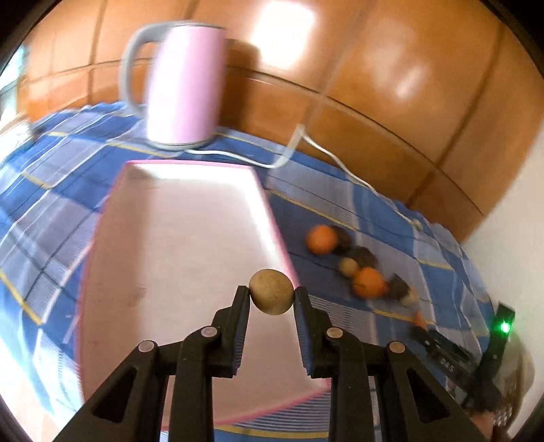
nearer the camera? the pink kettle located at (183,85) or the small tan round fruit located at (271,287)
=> the small tan round fruit
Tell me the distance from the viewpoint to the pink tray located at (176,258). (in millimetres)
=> ~192 mm
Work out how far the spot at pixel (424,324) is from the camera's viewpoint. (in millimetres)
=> ~229 mm
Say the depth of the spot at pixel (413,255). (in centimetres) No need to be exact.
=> ~37 cm
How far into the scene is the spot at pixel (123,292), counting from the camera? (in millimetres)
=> ~149 mm
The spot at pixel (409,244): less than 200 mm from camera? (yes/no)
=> no
